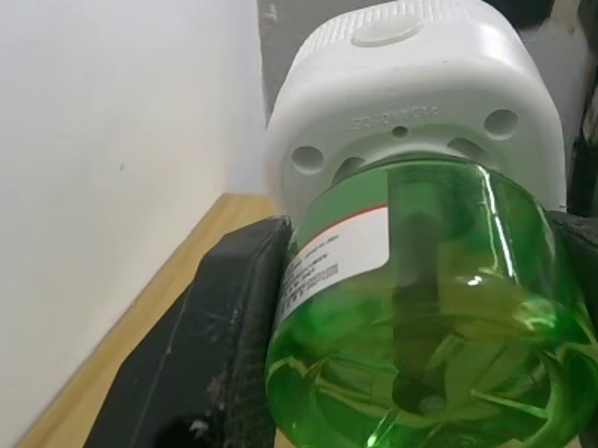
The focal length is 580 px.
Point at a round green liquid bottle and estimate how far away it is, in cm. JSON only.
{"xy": [434, 355], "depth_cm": 7.0}
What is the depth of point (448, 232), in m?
0.07
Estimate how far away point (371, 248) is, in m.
0.07
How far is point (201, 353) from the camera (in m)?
0.06
